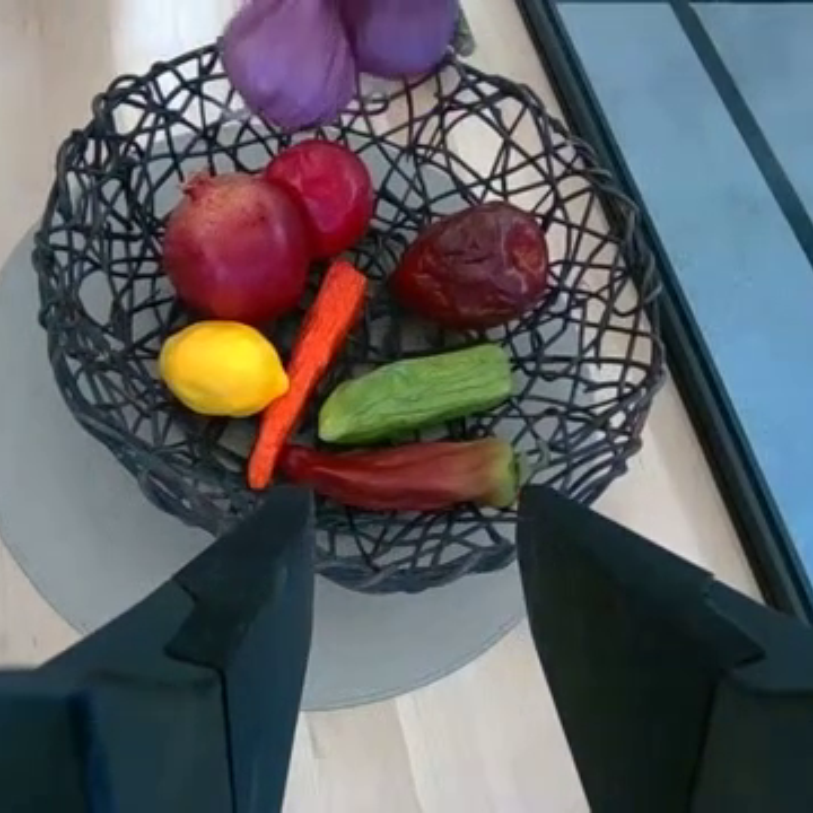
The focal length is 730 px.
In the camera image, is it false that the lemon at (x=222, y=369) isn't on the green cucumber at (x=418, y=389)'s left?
Yes.
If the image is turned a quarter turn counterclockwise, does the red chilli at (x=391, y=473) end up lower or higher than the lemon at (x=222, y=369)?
Higher.
